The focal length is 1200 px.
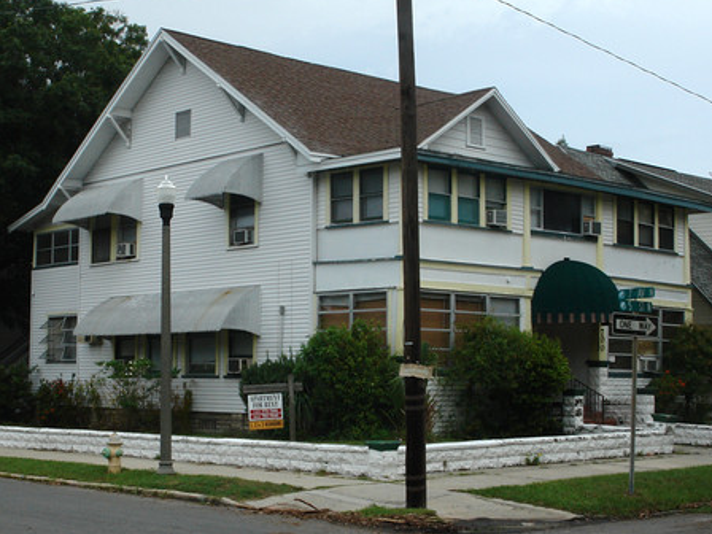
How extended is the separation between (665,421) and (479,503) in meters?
12.6

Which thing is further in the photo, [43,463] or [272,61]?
[272,61]

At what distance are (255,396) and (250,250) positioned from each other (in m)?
6.60

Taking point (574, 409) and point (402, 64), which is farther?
point (574, 409)

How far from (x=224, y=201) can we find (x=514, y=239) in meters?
7.06

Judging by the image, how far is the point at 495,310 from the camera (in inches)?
1096

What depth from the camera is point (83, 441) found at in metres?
25.6

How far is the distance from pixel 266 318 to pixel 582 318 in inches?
287

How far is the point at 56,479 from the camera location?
67.6 feet

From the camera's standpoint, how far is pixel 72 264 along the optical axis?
3451cm

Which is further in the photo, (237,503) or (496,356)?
(496,356)

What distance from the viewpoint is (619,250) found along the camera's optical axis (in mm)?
31045

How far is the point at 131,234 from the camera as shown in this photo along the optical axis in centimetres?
3251

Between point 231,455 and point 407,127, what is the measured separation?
27.6 feet

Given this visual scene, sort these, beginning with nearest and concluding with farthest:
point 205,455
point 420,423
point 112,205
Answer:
point 420,423
point 205,455
point 112,205

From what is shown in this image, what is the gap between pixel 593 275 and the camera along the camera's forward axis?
1069 inches

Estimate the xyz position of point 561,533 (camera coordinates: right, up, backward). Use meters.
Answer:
(2.56, -3.31, -14.93)

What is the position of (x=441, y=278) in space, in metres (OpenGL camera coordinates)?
(1.88, -0.27, -26.68)

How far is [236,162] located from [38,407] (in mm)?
8609

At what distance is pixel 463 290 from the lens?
27.0 metres

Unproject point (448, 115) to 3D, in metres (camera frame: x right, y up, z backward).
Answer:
(2.11, 3.46, -27.57)

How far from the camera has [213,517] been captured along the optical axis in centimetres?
1577

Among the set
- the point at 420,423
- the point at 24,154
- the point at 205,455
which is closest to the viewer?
the point at 420,423
